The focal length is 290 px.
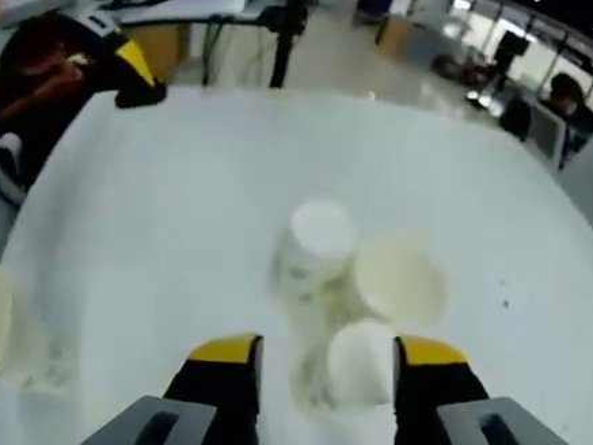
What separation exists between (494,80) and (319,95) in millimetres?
4739

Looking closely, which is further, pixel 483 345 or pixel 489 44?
pixel 489 44

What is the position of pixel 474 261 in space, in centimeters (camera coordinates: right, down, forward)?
(23.0, 5.3, 32.3)

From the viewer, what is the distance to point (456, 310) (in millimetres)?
269

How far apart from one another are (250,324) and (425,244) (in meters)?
0.227

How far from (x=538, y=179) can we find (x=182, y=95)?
88.7cm

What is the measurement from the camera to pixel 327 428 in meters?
0.177

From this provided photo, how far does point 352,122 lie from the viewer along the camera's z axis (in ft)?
1.652

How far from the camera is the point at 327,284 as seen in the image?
21.1 centimetres

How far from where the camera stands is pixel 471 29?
3.490 m

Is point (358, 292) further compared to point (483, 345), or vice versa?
point (483, 345)

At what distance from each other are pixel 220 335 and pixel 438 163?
1.502ft

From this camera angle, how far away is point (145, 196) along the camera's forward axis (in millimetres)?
295

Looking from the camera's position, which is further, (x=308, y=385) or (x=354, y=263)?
(x=354, y=263)

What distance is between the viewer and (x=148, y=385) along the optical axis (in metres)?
0.173

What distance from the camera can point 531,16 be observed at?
2705 mm

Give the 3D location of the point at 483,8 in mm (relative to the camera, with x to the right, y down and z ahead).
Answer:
(3199, -3781, 3197)

